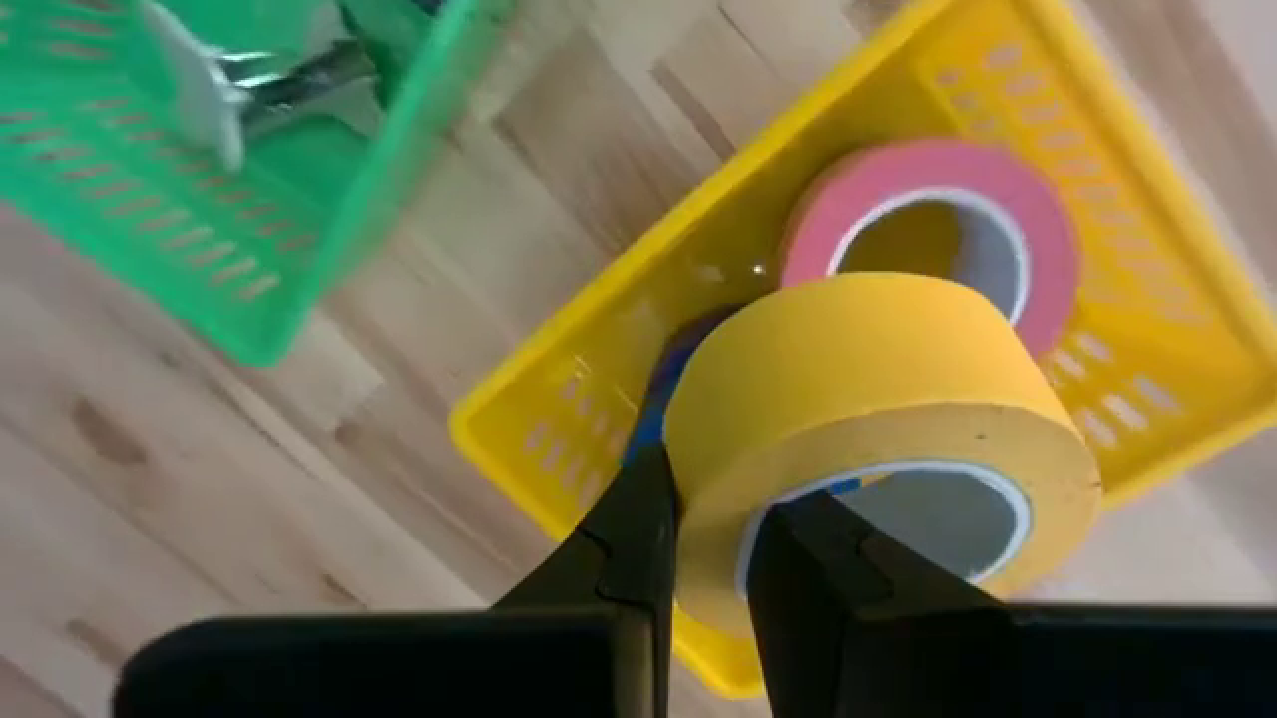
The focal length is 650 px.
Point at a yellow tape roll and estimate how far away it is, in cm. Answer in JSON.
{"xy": [876, 431], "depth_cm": 7.8}
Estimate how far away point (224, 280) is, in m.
0.166
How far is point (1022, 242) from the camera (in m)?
0.130
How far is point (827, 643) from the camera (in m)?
0.064
